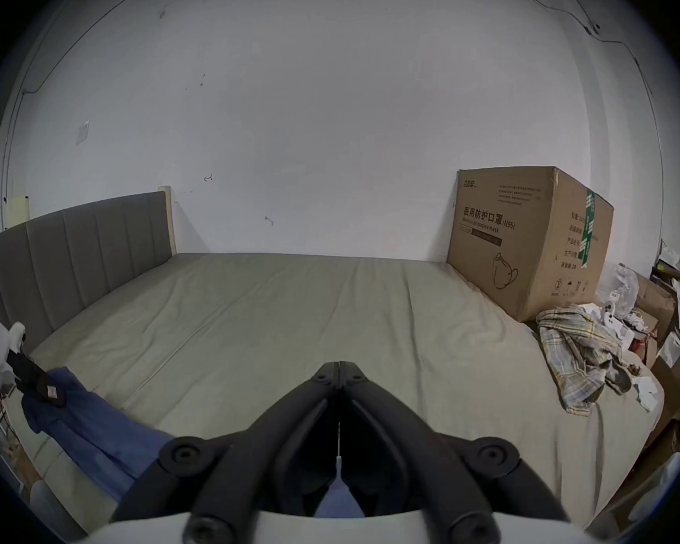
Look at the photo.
**Question:** Does the surface at (496, 191) appear deeper in the image than the surface at (270, 255)? Write 1 for yes and 0 for no.
**Answer:** 0

**Question:** Estimate the distance that separates the surface at (177, 393) and the surface at (496, 191). Reply in plain English.
**Answer:** Straight line: 43.3 in.

**Question:** How far is the surface at (177, 393) from where the picture was taken? Reply in plain English.
**Answer:** Around 10.7 in.

**Question:** How far is the surface at (470, 278) from where the picture was taken? Reply in plain English.
**Answer:** Somewhere near 34.1 in.

**Question:** In this photo, does the surface at (488, 395) lie less than 20 in from the point the shot was taken from? Write 1 for yes and 0 for no.
**Answer:** 1

**Question:** depth of the surface at (180, 280)
Reply in plain English.
**Answer:** Depth: 27.6 in.

**Question:** Give me the range from the camera to the surface at (400, 271). Reply in plain English.
**Answer:** The camera is 35.7 in from the surface at (400, 271).

**Question:** Could you tell me how far apart the surface at (488, 395) and the surface at (180, 280) really are? Reply in plain English.
**Answer:** ~38.7 in

